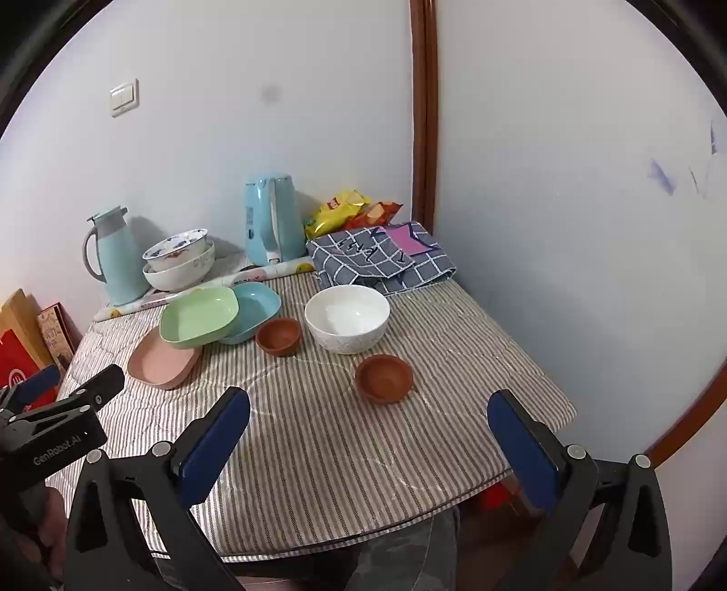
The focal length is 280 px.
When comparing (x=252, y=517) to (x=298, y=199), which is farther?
(x=298, y=199)

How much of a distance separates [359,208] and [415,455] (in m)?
0.549

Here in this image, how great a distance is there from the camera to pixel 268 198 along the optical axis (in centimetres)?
49.0

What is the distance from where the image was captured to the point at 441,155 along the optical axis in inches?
26.31

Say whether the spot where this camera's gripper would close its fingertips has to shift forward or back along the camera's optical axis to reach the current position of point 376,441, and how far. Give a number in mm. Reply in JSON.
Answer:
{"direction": "forward", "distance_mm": 169}

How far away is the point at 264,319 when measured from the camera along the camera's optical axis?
466 millimetres

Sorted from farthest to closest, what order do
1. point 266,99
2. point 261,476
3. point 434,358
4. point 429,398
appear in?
point 266,99 → point 434,358 → point 429,398 → point 261,476

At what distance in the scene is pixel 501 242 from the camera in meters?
0.558

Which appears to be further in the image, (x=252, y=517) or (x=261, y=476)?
(x=261, y=476)

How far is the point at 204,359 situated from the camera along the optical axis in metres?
0.392

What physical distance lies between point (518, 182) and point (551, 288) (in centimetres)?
21.8

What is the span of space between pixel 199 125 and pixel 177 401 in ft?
2.049

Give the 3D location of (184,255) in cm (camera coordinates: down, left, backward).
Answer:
(-11.8, 39.8, -50.3)

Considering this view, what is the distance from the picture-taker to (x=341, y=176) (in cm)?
69.8

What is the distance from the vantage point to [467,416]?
0.321 meters

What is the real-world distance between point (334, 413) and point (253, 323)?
0.757 ft

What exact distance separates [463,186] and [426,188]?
0.154 m

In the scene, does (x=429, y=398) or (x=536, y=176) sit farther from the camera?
(x=536, y=176)

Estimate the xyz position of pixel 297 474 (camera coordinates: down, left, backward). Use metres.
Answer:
(0.180, 0.078, -0.262)

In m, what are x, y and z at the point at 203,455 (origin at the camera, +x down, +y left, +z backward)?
(0.046, 0.052, -0.068)

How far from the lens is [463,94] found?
0.493 metres

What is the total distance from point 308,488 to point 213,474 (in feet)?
0.732

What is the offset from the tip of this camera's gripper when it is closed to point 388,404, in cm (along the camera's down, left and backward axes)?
(8.2, -2.4, -20.8)

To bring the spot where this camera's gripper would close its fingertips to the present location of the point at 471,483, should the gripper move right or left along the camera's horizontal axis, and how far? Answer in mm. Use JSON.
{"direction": "right", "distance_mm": 112}

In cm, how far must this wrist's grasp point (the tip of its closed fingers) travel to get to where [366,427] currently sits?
21.1

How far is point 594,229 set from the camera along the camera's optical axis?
1.068ft

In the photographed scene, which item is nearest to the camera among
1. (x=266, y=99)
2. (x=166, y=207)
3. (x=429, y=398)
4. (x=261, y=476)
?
(x=261, y=476)
